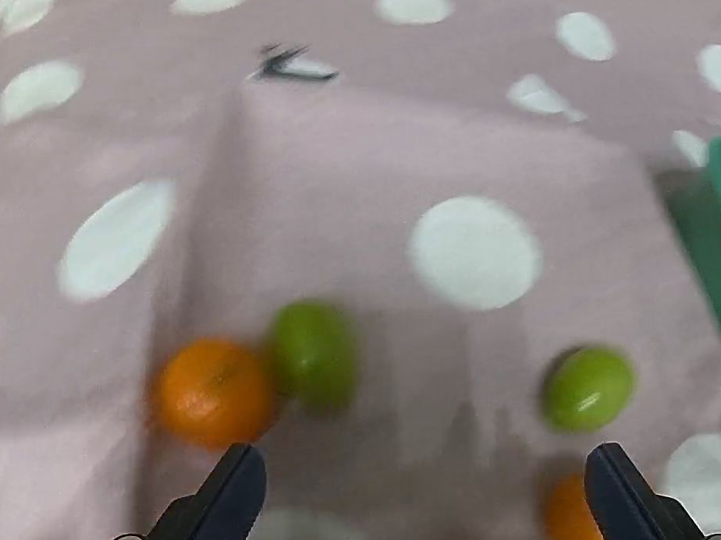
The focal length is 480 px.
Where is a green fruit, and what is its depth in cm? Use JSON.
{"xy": [315, 354], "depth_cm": 18.0}
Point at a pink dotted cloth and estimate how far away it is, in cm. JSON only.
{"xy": [354, 161], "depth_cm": 26.6}
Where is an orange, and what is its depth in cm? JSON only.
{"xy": [214, 391], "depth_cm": 15.3}
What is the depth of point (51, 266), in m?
0.18
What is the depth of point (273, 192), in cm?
24.2
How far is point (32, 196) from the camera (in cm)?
20.0
